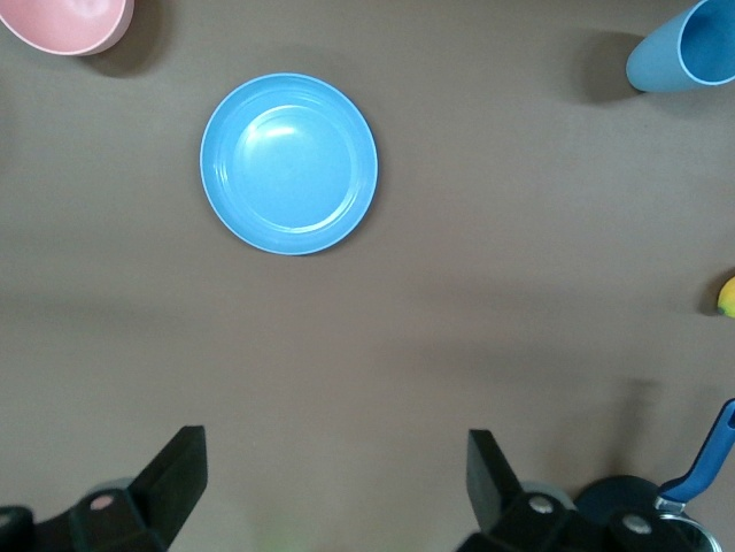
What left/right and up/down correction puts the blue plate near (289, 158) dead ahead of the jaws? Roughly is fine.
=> 3 inches to the left / 6 inches up.
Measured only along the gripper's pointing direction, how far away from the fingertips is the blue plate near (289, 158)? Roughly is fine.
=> About 15 inches.
